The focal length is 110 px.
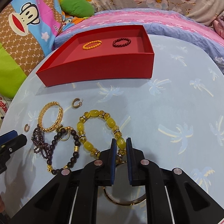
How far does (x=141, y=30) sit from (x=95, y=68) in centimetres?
25.3

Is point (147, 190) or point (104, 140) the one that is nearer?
point (147, 190)

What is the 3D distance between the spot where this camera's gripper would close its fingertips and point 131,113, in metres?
0.045

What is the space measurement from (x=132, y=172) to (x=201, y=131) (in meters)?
0.121

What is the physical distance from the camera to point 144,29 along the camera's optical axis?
225 mm

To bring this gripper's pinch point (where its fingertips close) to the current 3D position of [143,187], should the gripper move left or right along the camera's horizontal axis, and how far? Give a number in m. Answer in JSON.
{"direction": "right", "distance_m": 0.021}

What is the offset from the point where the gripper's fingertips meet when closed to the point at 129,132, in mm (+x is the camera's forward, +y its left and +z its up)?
(5, -10, 15)

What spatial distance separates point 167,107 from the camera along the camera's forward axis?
140 mm

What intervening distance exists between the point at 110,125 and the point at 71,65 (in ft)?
0.410

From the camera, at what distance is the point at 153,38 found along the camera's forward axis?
278 millimetres

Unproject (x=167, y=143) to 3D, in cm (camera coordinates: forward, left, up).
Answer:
(11.5, -6.8, -3.9)

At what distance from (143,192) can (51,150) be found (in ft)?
0.450

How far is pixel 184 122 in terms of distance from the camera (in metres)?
0.123

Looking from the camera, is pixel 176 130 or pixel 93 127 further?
pixel 93 127

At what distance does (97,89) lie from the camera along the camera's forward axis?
0.183 m

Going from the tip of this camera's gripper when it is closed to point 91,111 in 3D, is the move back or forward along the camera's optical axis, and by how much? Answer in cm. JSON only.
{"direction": "forward", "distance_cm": 3.0}

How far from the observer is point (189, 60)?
0.194m

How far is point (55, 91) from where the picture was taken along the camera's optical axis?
0.687 feet

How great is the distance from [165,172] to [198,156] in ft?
0.253

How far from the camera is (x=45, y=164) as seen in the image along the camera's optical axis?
0.421 ft

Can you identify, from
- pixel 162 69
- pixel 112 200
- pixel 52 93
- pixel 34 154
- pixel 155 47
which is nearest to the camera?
pixel 112 200

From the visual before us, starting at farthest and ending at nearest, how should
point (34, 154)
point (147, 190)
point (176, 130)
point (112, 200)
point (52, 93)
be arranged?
point (52, 93), point (34, 154), point (176, 130), point (112, 200), point (147, 190)

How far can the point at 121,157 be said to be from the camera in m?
0.116

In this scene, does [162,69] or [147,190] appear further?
[162,69]

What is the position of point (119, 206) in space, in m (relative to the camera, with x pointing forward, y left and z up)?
(0.086, -0.006, -0.108)

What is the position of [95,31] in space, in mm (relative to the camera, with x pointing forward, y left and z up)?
(297, 67, 285)

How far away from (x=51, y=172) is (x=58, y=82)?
7.01 inches
